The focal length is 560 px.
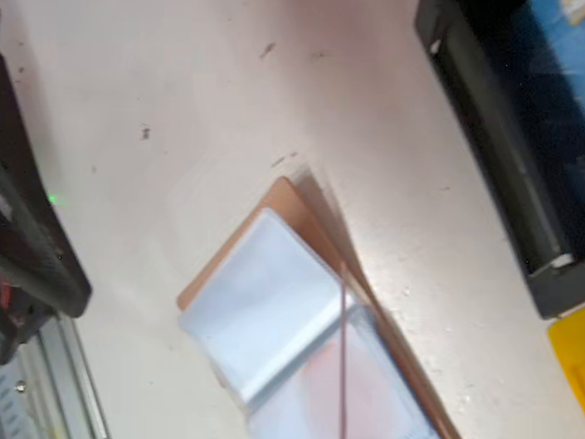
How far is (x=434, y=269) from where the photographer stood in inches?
9.70

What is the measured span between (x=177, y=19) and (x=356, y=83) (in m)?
0.140

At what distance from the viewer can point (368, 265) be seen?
0.883ft

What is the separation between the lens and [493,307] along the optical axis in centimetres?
22.8

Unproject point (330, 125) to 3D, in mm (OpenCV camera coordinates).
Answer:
(21, -42, 289)

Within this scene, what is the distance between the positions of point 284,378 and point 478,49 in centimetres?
17.4

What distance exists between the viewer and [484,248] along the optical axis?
9.17 inches

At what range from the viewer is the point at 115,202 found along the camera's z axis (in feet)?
1.304

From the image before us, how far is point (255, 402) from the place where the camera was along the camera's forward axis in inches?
11.68

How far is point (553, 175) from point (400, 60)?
103mm

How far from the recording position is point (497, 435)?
0.726 ft

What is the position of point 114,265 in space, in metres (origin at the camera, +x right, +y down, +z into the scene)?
(-0.120, 0.033, 0.396)

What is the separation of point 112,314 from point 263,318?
0.151m

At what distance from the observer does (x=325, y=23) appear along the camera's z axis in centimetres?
29.6

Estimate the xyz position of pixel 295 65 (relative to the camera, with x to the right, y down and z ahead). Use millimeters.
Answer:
(4, -73, 306)

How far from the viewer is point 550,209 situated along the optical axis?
176mm

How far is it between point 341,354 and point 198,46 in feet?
0.640

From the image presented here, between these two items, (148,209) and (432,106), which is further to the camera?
(148,209)

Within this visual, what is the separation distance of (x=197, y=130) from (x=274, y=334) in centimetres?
13.0
